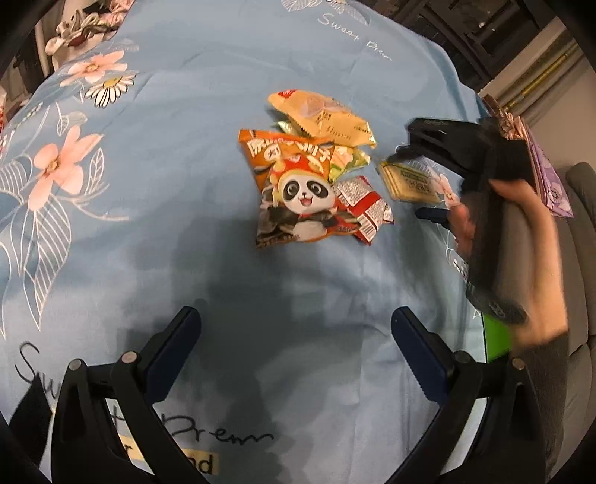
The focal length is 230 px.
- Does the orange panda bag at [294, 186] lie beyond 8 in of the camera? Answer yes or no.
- No.
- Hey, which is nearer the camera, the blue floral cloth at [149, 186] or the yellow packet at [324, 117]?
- Should be the blue floral cloth.
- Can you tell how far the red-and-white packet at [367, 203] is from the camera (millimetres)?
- 193 mm or so.
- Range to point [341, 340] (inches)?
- Around 5.6 in.
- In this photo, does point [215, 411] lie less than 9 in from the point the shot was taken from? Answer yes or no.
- Yes.
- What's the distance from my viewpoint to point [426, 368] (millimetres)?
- Maybe 70 mm.
